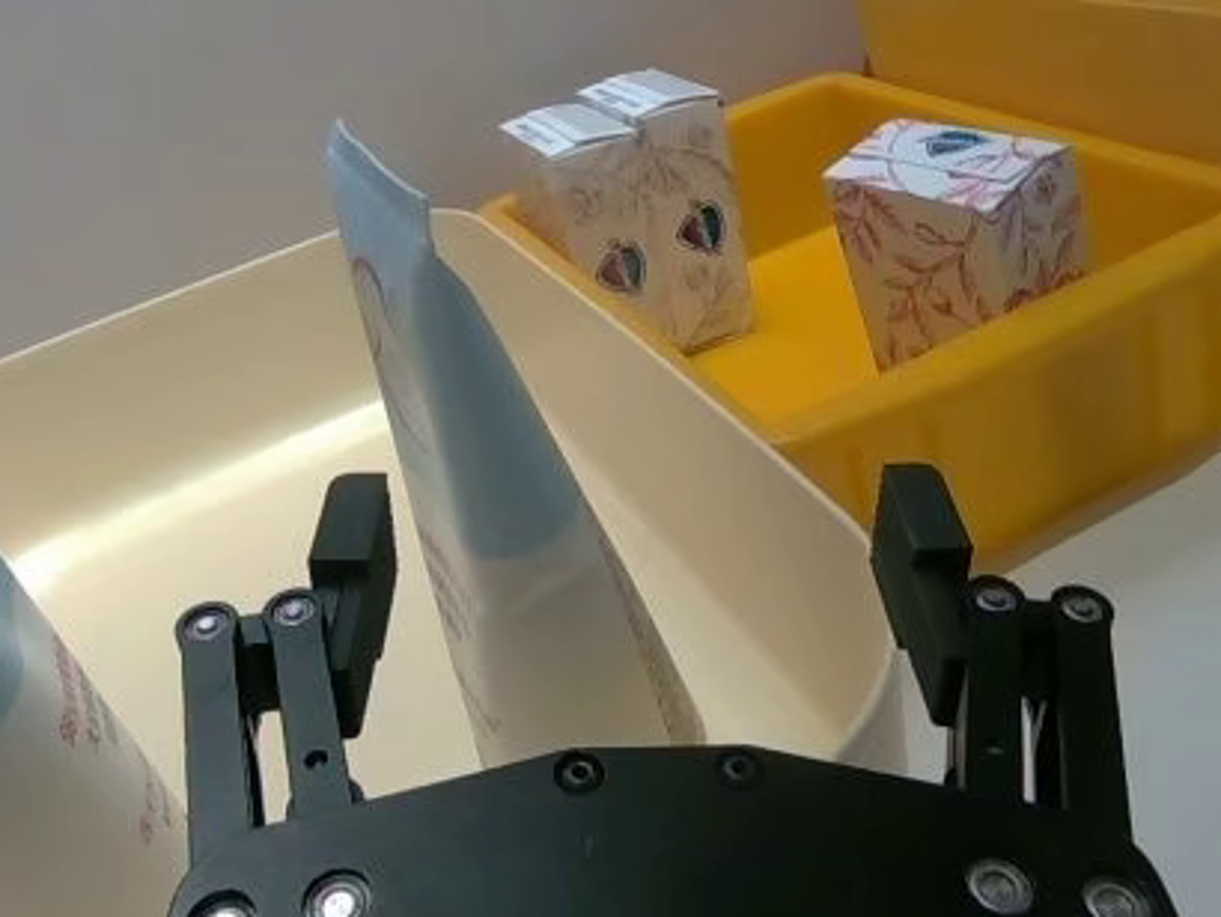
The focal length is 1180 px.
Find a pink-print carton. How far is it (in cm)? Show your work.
Pixel: (960, 218)
Endpoints: (846, 257), (1079, 183)
Size in the image = sqrt((1079 - 846)**2 + (257 - 183)**2) = 244 px
True size ~ 6.7 cm
Depth = focal length * true size / size in the image = 1180 * 6.7 / 244 = 32.4 cm
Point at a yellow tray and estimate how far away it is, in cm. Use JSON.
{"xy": [1064, 397], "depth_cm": 31.2}
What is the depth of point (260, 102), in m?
0.46
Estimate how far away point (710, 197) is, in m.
0.44
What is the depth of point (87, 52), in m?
0.43
